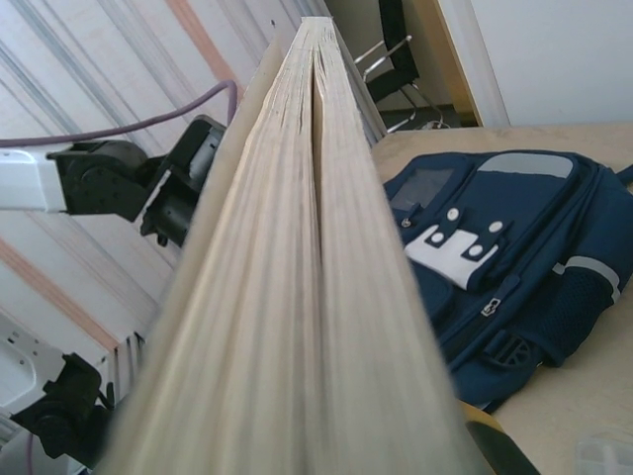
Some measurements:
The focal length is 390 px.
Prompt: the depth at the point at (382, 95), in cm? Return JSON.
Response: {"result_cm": 285.0}

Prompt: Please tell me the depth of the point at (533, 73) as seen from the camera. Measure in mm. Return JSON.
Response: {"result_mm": 645}

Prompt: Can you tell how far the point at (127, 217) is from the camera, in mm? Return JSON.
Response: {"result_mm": 335}

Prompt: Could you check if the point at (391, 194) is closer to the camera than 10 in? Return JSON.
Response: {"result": false}

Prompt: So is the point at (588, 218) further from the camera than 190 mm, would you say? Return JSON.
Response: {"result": true}

